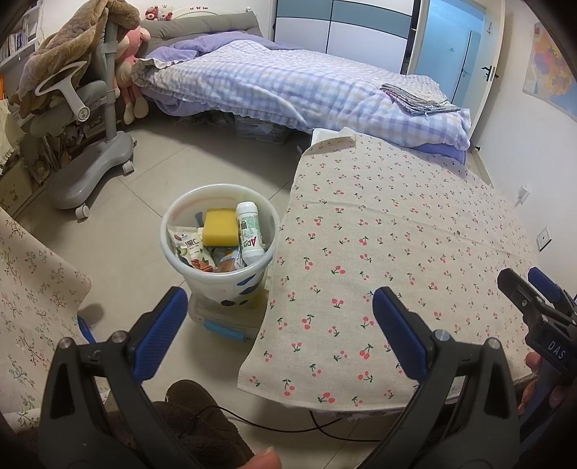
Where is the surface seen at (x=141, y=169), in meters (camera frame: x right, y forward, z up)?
(-0.670, 0.901, 0.282)

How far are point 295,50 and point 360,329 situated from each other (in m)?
2.166

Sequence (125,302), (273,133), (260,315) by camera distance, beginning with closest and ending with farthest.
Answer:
(260,315)
(125,302)
(273,133)

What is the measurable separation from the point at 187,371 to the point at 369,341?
0.443m

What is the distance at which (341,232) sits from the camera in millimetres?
315

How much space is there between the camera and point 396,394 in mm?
166

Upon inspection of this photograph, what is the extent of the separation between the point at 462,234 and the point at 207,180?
0.871 metres

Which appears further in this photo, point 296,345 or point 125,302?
point 125,302

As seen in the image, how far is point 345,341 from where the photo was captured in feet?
0.687

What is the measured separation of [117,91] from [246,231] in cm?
145.2

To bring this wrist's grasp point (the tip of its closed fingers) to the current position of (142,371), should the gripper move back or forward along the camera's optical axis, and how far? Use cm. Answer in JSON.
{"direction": "back", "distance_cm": 7.5}

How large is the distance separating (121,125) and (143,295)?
134.1 cm

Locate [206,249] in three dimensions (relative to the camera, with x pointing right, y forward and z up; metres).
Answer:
(-0.123, 0.355, -0.036)

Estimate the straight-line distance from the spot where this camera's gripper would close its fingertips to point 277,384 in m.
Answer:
0.133

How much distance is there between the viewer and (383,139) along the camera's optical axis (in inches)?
21.26

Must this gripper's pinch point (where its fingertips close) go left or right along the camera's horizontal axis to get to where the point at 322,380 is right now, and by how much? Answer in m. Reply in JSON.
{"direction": "right", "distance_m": 0.043}

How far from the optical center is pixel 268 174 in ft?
2.994

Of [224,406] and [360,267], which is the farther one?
[224,406]

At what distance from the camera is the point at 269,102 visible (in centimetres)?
68.9

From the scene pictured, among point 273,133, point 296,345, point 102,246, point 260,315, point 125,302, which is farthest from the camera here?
point 273,133

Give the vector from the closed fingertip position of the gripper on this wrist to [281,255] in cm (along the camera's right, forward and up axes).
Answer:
(0.2, 16.3, -0.3)

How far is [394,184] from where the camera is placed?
15.85 inches

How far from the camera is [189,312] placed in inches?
15.94

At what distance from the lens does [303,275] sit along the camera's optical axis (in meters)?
0.273

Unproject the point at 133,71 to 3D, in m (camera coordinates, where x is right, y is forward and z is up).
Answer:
(-0.887, 0.874, 0.948)

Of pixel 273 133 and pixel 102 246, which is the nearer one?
pixel 102 246

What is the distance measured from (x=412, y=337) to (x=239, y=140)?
3.817 ft
